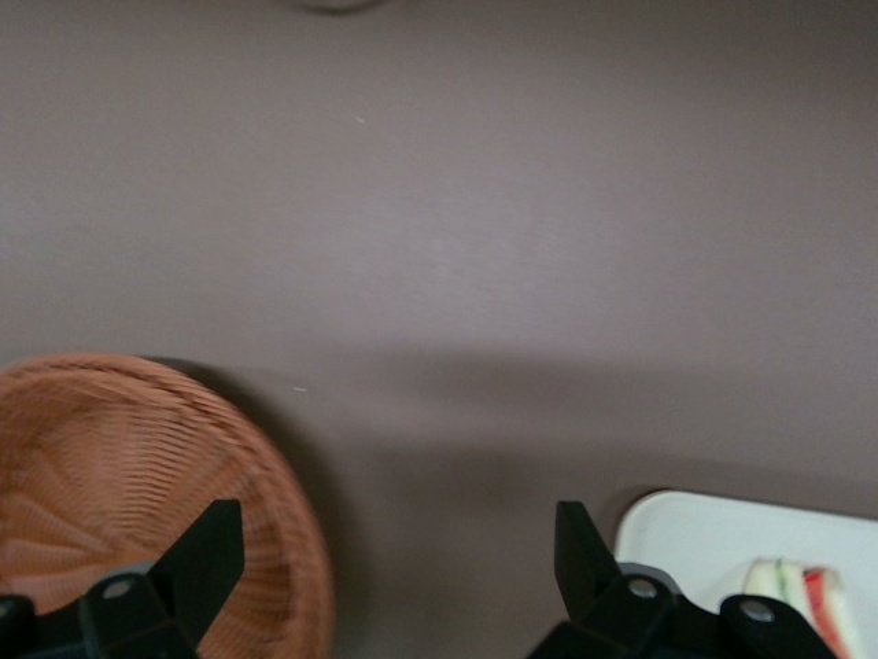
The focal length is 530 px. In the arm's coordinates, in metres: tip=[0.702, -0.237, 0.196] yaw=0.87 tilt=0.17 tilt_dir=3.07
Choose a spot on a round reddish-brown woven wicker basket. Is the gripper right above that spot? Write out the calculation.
Round reddish-brown woven wicker basket: pixel (96, 479)
Spot straight below the gripper: (451, 407)
Gap right in the picture ≈ -0.246 m
Gap up in the picture ≈ -0.051 m
Picture right, in the arm's axes = (cos(yaw), sin(yaw)) = (cos(0.87), sin(0.87)) = (0.645, 0.764)
Picture up, in the arm's axes = (-sin(yaw), cos(yaw)) = (-0.764, 0.645)
Move = gap right * picture right + gap up * picture up = -0.246 * (0.645, 0.764) + (-0.051) * (-0.764, 0.645) = (-0.120, -0.221) m
New position = tip + move = (0.702, -0.237) + (-0.120, -0.221) = (0.582, -0.458) m
Distance to move = sqrt((-0.120)^2 + (-0.221)^2) = 0.251 m
Lined up (within 0.02 m)? 0.251 >= 0.02, so no
